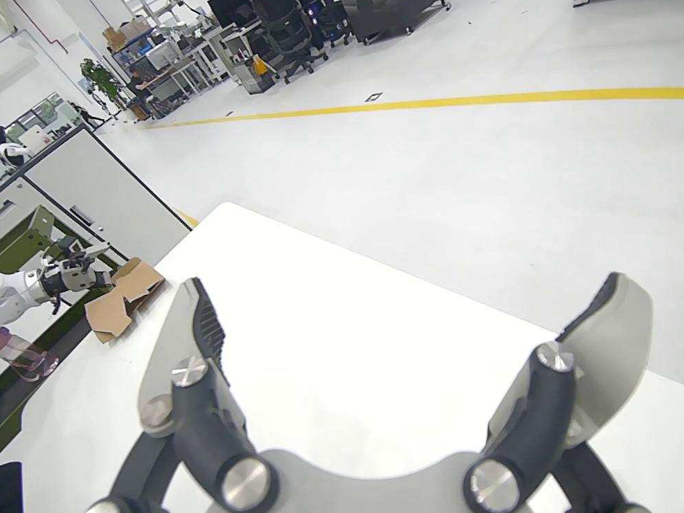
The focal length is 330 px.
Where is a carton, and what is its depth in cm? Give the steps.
Position in the image: (123, 298)
Edge pixels: (94, 332), (151, 267)
Span in pixels = sqrt((151 - 94)**2 + (332 - 267)**2) = 86 px
True span ~ 14.8 cm
Distance from the camera = focal length * true span / span in pixels = 330 * 14.8 / 86 = 56.8 cm
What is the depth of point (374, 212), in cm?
151.1
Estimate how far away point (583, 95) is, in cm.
152.3
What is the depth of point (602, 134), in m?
1.312
